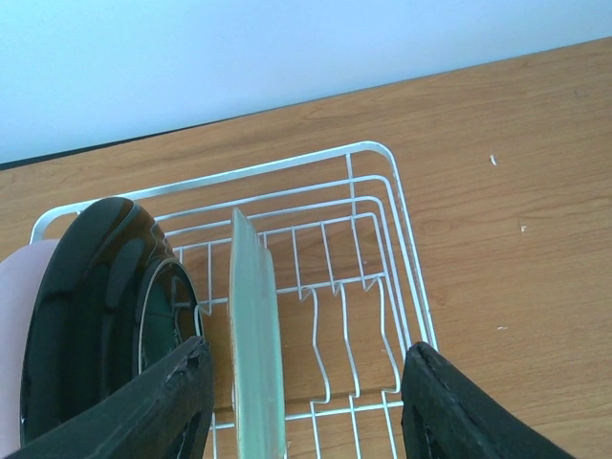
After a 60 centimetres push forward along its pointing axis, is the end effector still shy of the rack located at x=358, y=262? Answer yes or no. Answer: no
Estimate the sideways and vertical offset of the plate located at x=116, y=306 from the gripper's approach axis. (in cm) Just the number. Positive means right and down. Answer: -10.2, 5.3
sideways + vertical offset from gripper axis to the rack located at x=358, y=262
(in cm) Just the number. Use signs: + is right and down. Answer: 4.7, 12.9
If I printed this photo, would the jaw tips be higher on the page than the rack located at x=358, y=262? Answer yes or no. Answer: no
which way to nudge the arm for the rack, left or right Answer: right
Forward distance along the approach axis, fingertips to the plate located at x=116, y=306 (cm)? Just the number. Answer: 8.2
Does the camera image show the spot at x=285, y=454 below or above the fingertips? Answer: below
